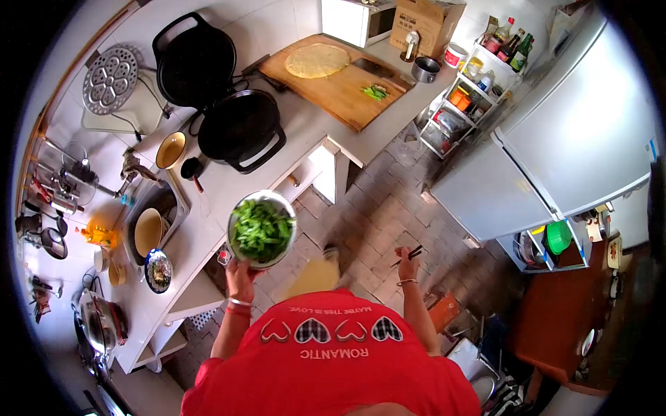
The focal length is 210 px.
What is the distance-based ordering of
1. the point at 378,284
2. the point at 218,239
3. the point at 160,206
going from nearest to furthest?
the point at 218,239 → the point at 160,206 → the point at 378,284

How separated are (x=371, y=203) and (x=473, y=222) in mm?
715

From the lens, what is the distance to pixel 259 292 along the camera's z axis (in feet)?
3.864

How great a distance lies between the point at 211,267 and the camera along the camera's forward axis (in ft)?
4.455

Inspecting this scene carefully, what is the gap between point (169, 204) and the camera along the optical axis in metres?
0.749

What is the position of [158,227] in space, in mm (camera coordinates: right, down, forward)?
(-783, 77, 675)

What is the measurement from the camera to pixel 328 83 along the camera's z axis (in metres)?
0.796

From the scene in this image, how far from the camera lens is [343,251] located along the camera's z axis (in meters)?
1.366

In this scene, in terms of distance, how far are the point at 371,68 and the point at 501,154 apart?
33.26 inches

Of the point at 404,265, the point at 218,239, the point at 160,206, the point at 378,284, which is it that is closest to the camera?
the point at 404,265

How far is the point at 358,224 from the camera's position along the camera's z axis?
141.0 centimetres

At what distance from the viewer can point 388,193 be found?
1.459 meters

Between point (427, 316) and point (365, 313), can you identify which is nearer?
point (365, 313)

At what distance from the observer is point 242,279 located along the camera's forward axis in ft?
1.416

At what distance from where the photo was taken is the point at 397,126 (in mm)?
789

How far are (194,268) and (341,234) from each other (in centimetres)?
92.8

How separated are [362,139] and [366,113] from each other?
10.2 cm

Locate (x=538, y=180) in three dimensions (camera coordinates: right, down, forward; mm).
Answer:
(758, -110, 537)

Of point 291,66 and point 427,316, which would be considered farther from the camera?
point 291,66

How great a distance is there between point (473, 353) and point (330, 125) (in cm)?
143.1

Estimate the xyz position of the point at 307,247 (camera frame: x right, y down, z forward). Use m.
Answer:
(-0.205, 0.248, 1.359)

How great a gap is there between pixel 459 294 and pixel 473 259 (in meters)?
0.315

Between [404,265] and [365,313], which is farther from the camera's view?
[404,265]
